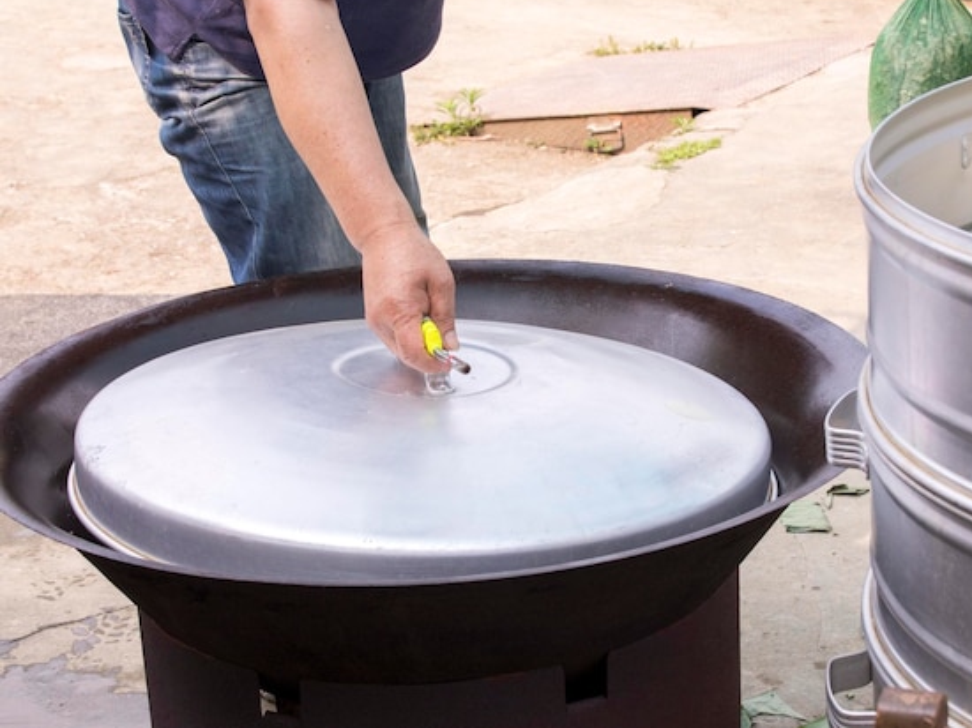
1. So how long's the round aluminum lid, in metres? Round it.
Around 0.7 m
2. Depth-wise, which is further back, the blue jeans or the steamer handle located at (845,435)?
The blue jeans
